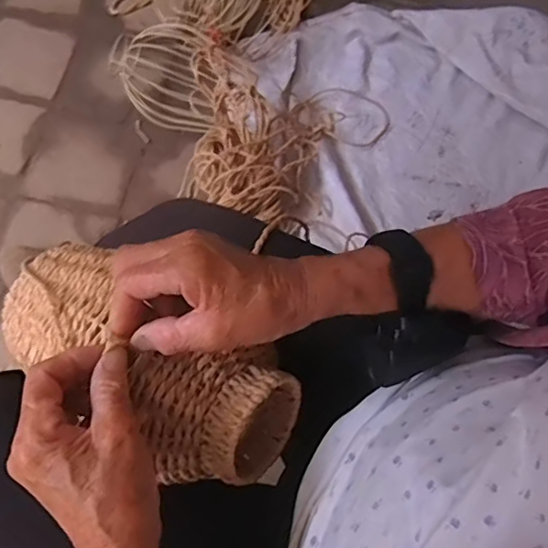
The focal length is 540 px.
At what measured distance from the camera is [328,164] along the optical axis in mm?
1040

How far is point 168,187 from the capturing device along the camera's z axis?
3.360 ft

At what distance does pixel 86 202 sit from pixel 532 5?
3.506 feet

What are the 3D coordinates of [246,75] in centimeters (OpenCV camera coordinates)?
(-5.0, -36.8, 100.9)

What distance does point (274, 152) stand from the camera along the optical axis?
3.221ft

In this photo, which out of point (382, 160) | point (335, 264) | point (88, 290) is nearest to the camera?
point (335, 264)

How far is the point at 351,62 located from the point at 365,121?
0.485ft

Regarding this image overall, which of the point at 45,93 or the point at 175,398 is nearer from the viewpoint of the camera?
the point at 175,398

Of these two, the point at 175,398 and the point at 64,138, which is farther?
the point at 64,138

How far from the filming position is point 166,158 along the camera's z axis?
3.580 ft

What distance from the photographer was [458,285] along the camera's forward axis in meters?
0.360

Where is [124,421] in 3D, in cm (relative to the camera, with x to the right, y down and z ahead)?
(-8.3, 8.2, 30.2)

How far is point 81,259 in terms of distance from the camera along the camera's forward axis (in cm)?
45.7

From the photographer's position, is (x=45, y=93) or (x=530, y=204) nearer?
(x=530, y=204)

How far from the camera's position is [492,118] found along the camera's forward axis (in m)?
1.124

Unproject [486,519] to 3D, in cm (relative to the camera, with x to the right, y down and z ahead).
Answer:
(10.7, 12.4, 27.4)

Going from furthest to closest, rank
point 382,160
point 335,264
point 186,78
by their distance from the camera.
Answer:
point 382,160, point 186,78, point 335,264

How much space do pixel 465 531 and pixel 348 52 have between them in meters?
1.104

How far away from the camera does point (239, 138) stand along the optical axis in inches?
38.62

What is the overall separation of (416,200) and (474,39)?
1.354 ft

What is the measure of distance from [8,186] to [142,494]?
904 mm

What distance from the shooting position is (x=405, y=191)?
1.061 meters

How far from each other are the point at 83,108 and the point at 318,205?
1.756 ft
